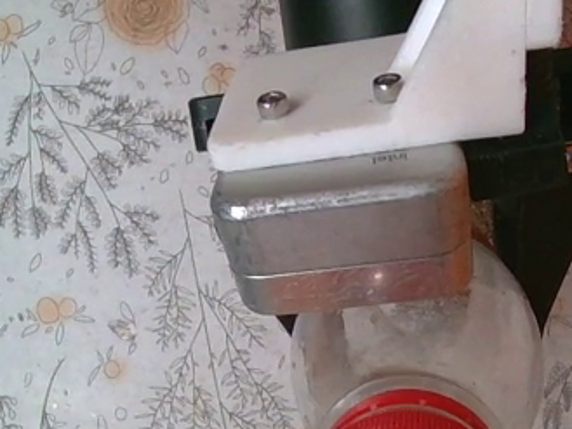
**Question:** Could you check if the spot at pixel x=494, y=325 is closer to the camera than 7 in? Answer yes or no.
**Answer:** Yes

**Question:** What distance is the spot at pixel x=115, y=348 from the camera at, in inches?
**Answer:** Roughly 13.3 in

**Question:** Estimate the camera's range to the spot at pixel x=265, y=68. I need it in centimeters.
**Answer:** Roughly 14.0 cm

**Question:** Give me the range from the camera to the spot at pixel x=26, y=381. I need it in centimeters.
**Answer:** Roughly 34.1 cm

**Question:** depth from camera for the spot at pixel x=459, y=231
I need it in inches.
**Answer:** Roughly 4.2 in

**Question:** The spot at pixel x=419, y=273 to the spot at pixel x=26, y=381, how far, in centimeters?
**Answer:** Roughly 28.5 cm

